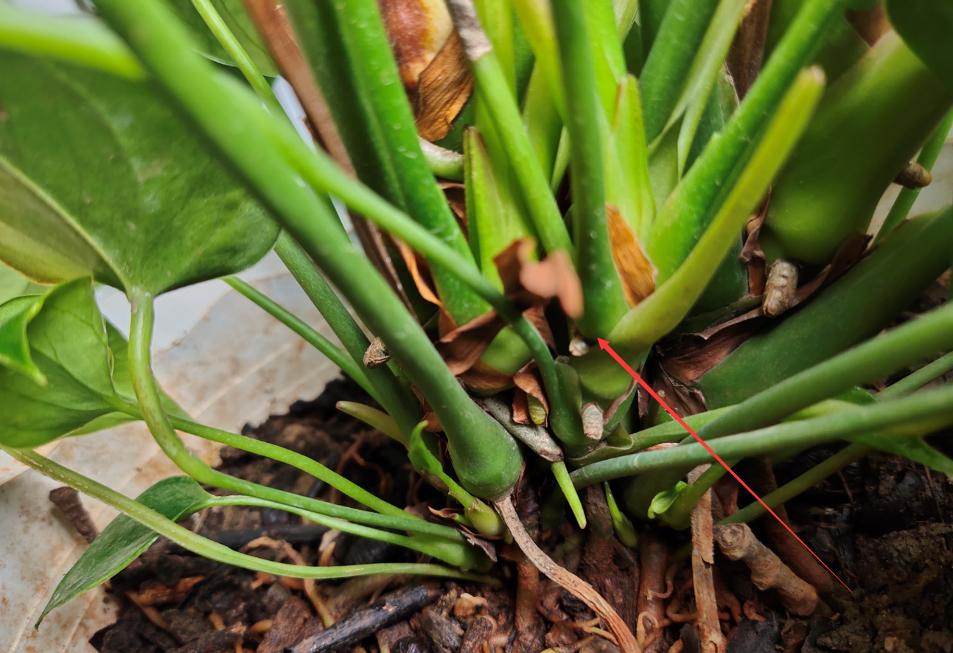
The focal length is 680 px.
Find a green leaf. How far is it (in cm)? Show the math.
Location: (126, 539)
Edges: (35, 626), (194, 481)
Span in the image = √((194 - 35)² + (626 - 481)²) = 215 px
Actual span ≈ 8.2 cm
Depth = focal length × actual span / span in the image = 680 × 8.2 / 215 = 25.9 cm
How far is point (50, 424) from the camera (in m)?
0.24
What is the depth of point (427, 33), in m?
0.23
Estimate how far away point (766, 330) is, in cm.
27.2
